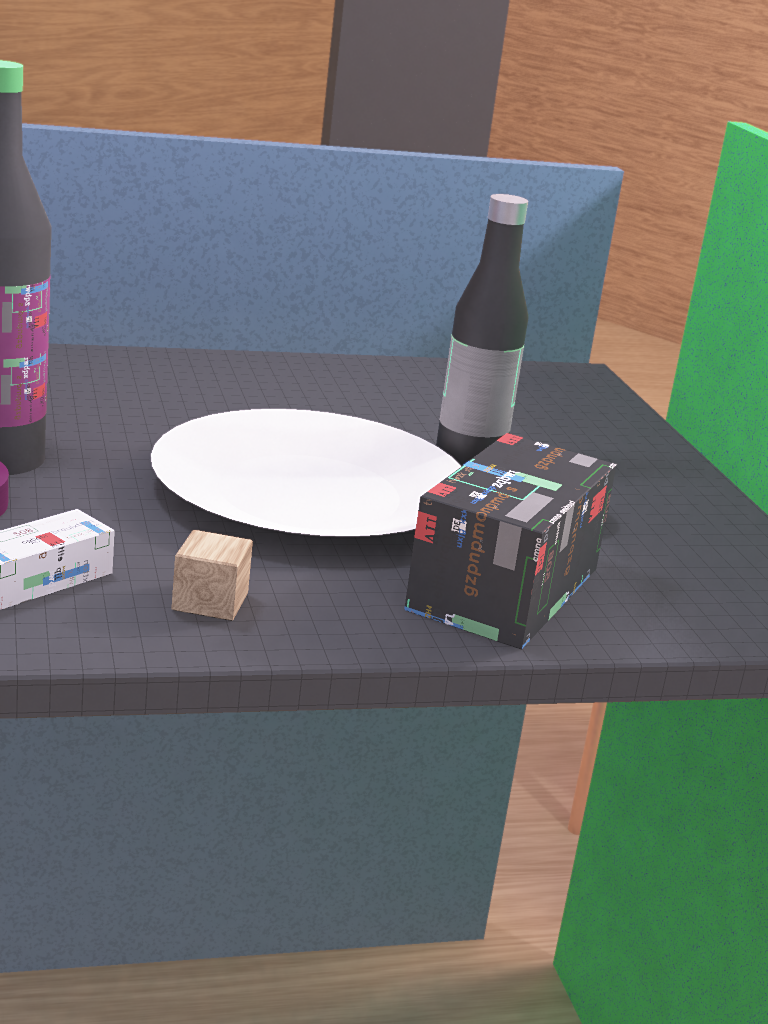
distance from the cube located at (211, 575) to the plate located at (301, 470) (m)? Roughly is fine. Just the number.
0.3

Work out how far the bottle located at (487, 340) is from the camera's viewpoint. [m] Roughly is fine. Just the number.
1.2

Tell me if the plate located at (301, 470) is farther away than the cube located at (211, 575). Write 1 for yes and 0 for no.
1

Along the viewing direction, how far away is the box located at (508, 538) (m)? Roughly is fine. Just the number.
1.0

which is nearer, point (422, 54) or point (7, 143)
point (7, 143)

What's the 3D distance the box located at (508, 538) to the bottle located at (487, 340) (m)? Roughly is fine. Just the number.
0.3

